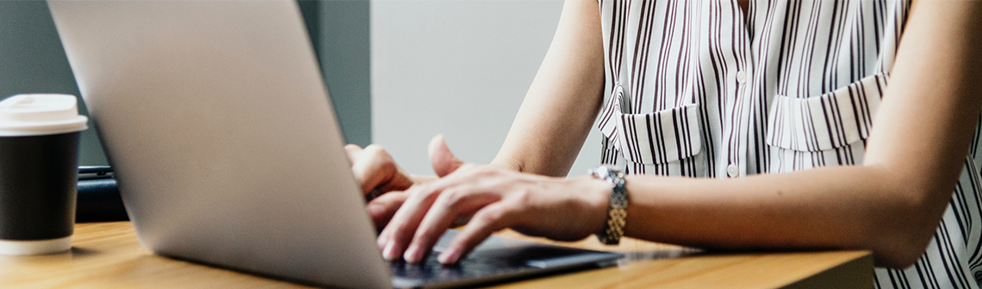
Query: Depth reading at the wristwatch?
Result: Roughly 76.1 centimeters.
